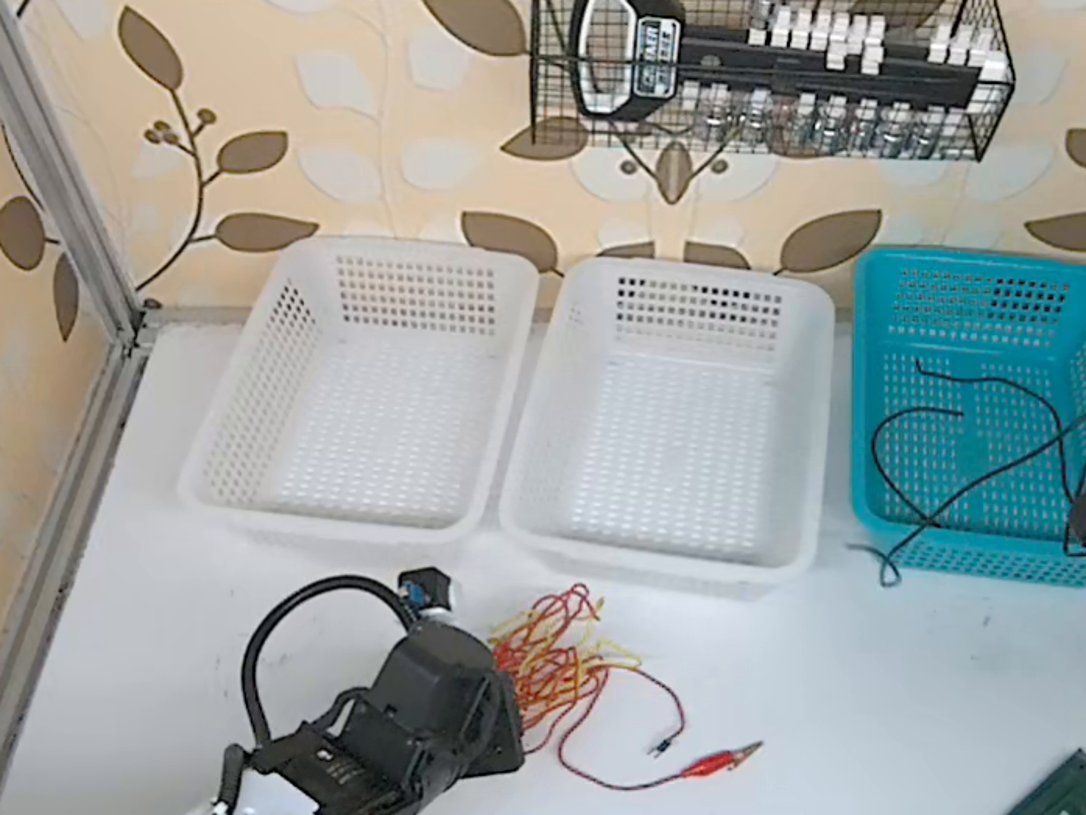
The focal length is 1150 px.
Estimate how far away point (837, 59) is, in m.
0.833
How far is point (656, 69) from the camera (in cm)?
86.4
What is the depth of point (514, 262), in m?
1.145
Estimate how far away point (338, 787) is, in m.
0.627
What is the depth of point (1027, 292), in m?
1.141
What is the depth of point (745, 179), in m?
1.129
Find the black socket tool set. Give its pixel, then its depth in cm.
(636, 52), 85.5 cm
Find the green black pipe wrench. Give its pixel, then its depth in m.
(1082, 787), 0.884 m
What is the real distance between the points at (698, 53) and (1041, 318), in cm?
50.7
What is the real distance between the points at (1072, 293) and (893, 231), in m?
0.185
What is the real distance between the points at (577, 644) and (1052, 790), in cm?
38.6
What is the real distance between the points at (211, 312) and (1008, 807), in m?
0.908
